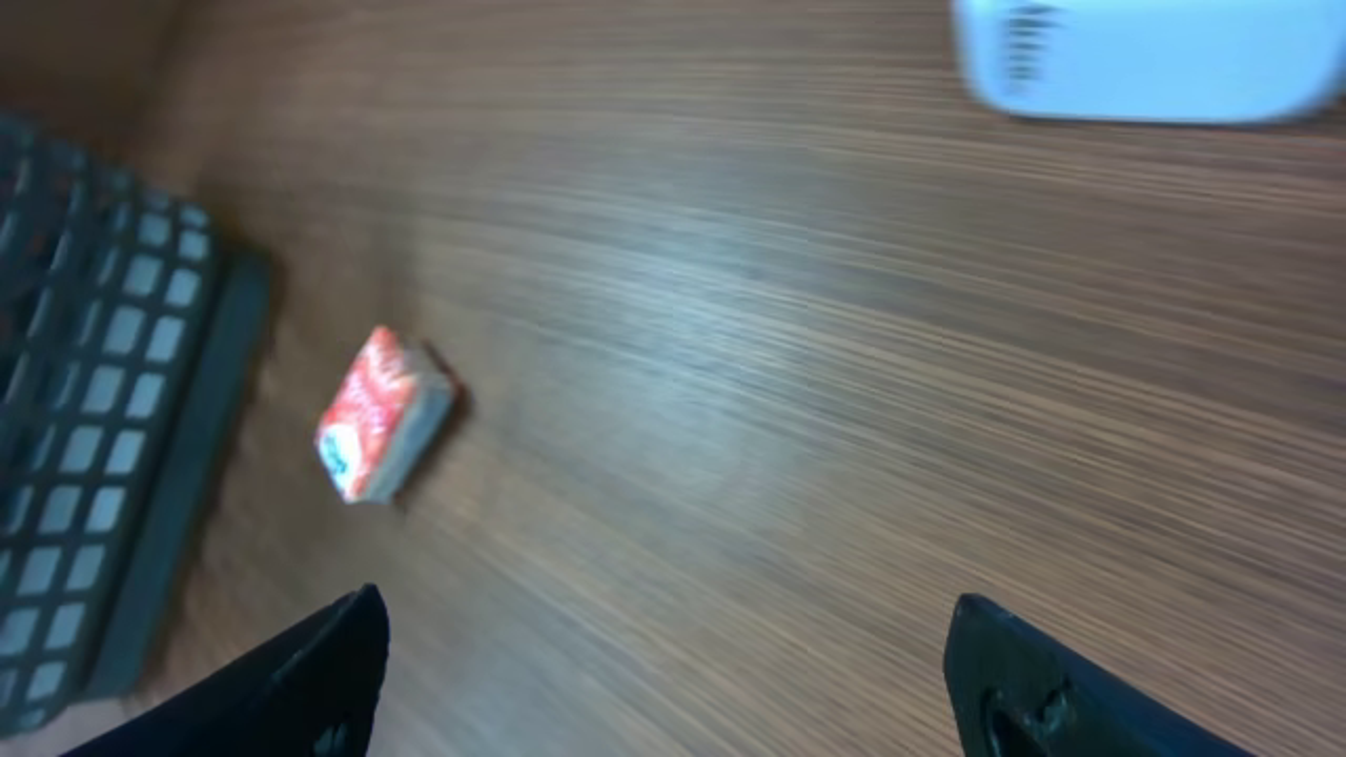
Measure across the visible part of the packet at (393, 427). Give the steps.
Real span ≈ 5.6 cm
Edge pixels: (337, 394), (428, 448)
Span in the image = √((428 − 337)² + (448 − 394)²) = 106 px
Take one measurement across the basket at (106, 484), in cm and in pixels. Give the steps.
Real span ≈ 32.3 cm
Edge pixels: (134, 179), (134, 682)
Span in the image = 682 − 179 = 503 px
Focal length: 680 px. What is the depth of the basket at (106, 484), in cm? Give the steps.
Distance = focal length × real span ÷ span in the image = 680 × 32.3 ÷ 503 = 43.7 cm
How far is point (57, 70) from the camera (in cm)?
64.3
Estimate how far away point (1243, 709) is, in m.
0.17
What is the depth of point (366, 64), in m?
0.46
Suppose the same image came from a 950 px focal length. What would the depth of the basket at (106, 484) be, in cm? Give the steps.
Distance = focal length × real span ÷ span in the image = 950 × 32.3 ÷ 503 = 61.0 cm
